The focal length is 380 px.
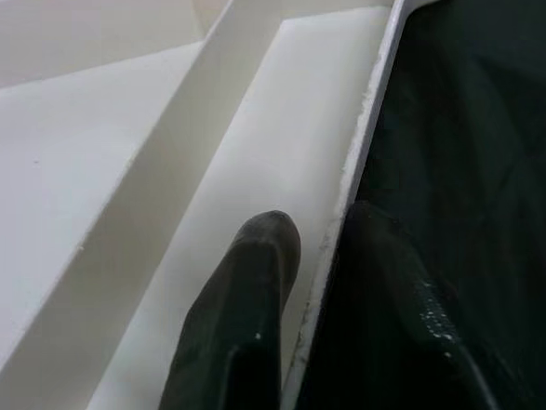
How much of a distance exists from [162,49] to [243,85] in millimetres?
85

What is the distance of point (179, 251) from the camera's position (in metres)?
0.144

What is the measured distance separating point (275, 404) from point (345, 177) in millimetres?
69

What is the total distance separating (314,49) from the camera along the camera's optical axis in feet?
0.654

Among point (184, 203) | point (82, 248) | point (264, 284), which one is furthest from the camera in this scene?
point (184, 203)

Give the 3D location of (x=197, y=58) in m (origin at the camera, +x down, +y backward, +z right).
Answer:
(-0.060, -0.154, -0.031)

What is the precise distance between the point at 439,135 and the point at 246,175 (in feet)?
0.257

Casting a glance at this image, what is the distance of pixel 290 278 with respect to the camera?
0.255 ft

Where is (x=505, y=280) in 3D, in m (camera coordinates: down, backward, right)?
(0.021, -0.104, 0.066)

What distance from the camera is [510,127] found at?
132 mm

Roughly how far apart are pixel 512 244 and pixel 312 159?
0.078 m

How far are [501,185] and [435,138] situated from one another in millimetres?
28

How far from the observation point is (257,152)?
0.168m

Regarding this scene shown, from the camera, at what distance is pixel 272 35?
202mm

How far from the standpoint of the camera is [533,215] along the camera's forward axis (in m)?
0.113

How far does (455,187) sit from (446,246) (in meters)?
0.023

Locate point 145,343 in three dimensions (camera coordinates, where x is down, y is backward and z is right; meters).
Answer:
(0.048, -0.131, -0.044)

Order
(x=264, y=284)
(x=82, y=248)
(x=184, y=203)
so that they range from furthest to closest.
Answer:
(x=184, y=203)
(x=82, y=248)
(x=264, y=284)

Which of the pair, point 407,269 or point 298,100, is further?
point 298,100

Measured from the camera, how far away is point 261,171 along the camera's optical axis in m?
0.160

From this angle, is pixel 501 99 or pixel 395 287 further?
pixel 501 99

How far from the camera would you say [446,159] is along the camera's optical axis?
12.9cm
